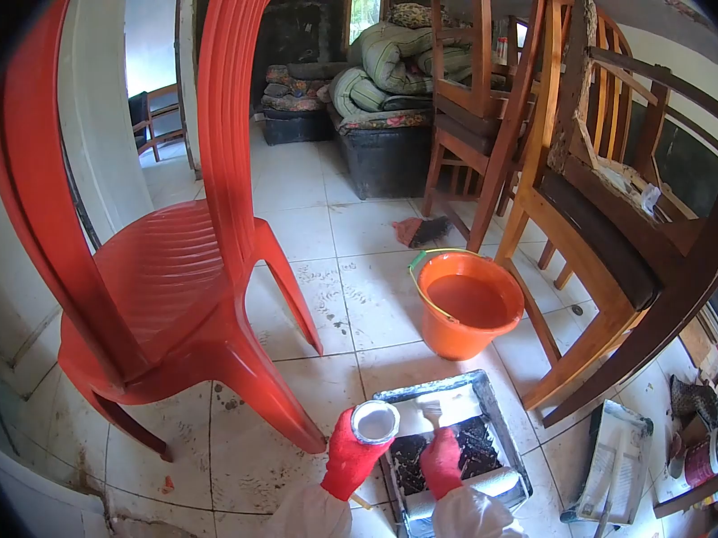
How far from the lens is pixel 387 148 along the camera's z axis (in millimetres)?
1119

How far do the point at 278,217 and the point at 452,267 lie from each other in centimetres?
84.7

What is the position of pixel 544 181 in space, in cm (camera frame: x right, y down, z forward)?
(42.8, -21.0, 51.6)

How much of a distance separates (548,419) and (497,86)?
1354 mm

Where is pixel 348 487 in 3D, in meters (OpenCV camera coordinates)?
(-0.018, 0.289, 0.284)

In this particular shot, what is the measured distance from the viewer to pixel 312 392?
0.615 meters

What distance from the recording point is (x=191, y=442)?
475 millimetres

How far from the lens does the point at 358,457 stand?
316 mm

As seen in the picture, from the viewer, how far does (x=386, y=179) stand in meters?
1.232

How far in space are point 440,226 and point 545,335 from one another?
0.697 metres

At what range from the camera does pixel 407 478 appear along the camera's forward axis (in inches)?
17.29

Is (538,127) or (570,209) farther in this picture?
(538,127)

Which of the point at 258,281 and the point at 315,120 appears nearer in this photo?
the point at 258,281

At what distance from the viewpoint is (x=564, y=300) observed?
848mm

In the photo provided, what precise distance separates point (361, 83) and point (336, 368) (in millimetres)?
1180

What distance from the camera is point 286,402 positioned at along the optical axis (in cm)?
35.9

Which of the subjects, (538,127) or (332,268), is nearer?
(538,127)

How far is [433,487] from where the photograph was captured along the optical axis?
1.083 ft

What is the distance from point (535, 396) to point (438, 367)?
275 millimetres

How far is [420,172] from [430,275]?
2.368 feet

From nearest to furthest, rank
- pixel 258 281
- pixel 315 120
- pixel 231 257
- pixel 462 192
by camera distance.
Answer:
1. pixel 231 257
2. pixel 258 281
3. pixel 462 192
4. pixel 315 120

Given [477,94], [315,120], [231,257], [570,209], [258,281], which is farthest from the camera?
[315,120]

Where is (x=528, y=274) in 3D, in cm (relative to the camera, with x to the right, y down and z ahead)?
(69.5, 1.8, 98.8)
